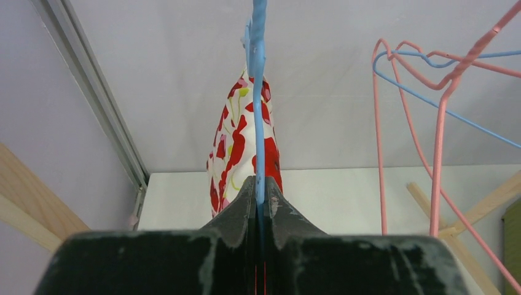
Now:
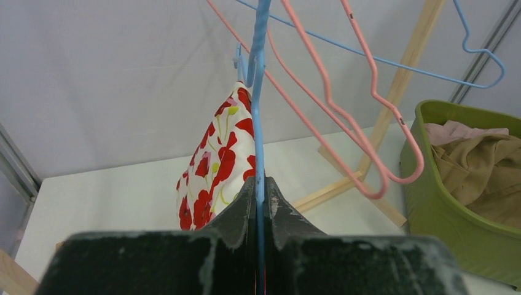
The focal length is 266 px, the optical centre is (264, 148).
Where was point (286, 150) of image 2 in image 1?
[372, 179]
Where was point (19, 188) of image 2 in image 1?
[132, 178]
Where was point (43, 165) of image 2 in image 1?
[151, 160]
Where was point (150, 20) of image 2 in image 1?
[273, 53]
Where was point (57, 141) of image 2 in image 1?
[166, 144]
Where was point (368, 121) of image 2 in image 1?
[470, 159]
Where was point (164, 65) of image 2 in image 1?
[275, 93]
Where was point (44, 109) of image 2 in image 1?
[162, 120]
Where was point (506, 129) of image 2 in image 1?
out of view
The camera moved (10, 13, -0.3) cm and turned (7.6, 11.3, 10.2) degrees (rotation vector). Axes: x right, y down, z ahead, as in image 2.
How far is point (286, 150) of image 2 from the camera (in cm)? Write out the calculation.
Match in image 1: (372, 179)
Lens distortion: small
With the camera's turn undone = (372, 179) rotated by (-7.6, -11.3, -10.2) degrees = (323, 198)
Shift in y = 198 - 150 = 48 px
Pixels from centre = 198 - 148 = 50 px
Depth = (focal length · move down - pixels from centre · move ahead) / shift = (266 · 13 - 50 · (-0.3)) / 48 = (3458 - (-15)) / 48 = 3473 / 48 = 72.4 cm
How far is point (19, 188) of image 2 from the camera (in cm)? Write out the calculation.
Match in image 1: (132, 178)
Lens distortion: small
With the camera's turn undone = (132, 178) rotated by (-7.6, -11.3, -10.2) degrees = (65, 253)
Shift in y = 253 - 188 = 65 px
Pixels from centre = 253 - 148 = 105 px
Depth = (focal length · move down - pixels from centre · move ahead) / shift = (266 · 13 - 105 · (-0.3)) / 65 = (3458 - (-31.5)) / 65 = 3489.5 / 65 = 53.7 cm
